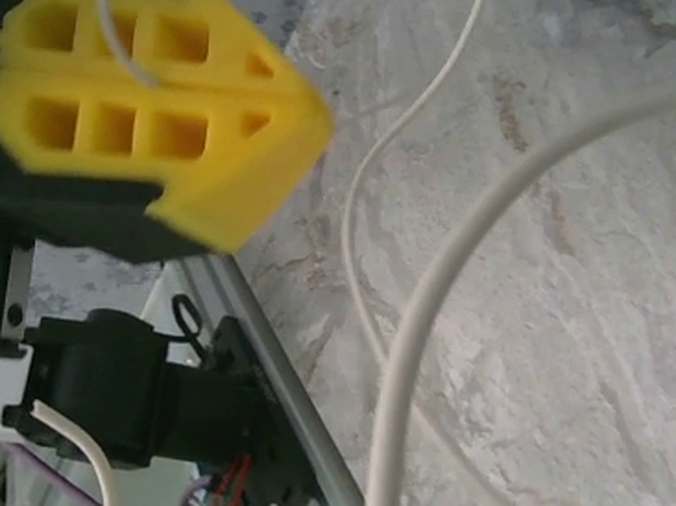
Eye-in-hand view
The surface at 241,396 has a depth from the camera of 47 centimetres.
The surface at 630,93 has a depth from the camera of 30 centimetres.
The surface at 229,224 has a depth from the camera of 15 centimetres.
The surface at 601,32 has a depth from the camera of 33 centimetres.
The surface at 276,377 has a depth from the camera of 48 centimetres.
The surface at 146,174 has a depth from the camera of 14 centimetres.
